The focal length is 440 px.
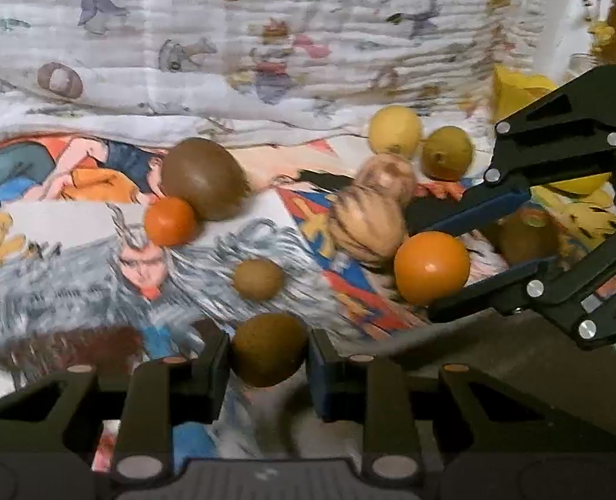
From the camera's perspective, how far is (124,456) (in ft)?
0.203

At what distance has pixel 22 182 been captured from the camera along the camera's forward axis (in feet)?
0.851

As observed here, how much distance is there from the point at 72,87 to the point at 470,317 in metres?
0.330

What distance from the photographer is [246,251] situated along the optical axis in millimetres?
285

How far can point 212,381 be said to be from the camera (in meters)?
0.111

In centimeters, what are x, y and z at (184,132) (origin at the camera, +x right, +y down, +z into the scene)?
(-10.1, -9.7, 34.1)

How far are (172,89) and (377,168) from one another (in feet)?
0.580

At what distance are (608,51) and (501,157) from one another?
19.57 inches

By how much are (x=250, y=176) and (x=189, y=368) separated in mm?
263

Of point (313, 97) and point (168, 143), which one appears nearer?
point (168, 143)

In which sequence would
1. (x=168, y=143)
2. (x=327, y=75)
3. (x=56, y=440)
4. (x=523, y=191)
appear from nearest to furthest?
(x=56, y=440), (x=523, y=191), (x=168, y=143), (x=327, y=75)

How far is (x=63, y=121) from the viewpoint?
29.0 centimetres

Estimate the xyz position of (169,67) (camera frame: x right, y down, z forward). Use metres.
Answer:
(-0.108, -0.145, 0.310)

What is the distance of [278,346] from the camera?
6.07 inches

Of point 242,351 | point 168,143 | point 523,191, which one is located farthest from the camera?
point 168,143

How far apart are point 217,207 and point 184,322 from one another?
89 mm

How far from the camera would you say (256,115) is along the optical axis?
1.224ft

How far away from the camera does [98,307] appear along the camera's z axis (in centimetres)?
21.7

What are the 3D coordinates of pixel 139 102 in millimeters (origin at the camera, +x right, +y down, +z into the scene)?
(-135, -119, 318)

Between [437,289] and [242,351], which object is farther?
[437,289]

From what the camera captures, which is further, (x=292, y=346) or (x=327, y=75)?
(x=327, y=75)

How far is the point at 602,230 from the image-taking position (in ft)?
1.434

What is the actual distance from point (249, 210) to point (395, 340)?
14.6 cm
